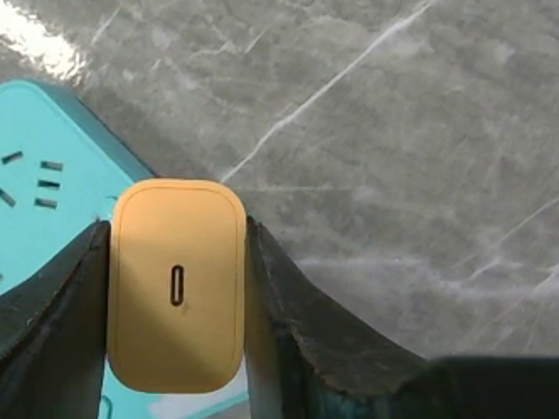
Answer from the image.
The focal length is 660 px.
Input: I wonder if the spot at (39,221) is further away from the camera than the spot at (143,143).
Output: no
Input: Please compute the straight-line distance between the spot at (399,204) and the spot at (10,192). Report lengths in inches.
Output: 5.8
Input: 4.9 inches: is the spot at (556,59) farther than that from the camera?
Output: yes
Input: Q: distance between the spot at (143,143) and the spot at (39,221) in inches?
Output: 2.2
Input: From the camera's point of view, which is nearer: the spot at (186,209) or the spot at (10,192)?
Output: spot at (186,209)
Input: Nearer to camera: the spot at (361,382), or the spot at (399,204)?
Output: spot at (361,382)
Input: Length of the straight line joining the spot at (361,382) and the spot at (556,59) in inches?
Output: 9.6
